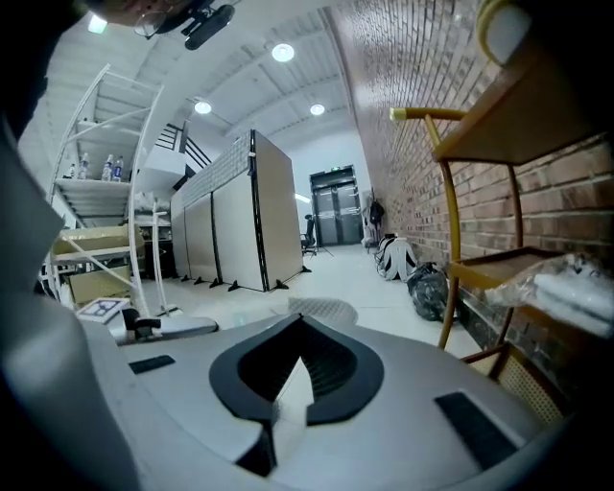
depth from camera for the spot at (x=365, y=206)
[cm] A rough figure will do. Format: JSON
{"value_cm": 340}
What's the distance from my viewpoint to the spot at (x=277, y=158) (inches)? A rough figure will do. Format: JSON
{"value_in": 67}
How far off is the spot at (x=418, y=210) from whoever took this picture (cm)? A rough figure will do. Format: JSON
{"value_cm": 107}
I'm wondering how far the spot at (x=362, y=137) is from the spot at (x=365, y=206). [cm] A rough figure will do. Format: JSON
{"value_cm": 283}
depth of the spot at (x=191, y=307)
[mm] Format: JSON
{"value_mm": 1064}
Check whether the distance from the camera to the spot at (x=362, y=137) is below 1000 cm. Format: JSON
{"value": true}
